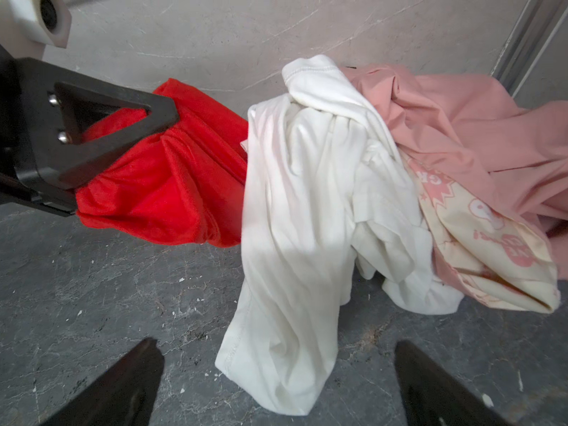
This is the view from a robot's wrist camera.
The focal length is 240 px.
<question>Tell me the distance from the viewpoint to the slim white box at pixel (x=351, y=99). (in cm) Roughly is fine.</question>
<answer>I can't answer that: there isn't a slim white box in the photo.</answer>
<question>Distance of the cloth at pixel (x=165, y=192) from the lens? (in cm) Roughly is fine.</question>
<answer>Its depth is about 16cm.</answer>
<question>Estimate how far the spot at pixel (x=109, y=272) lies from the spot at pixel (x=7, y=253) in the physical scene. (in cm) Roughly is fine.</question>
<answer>22cm or so.</answer>
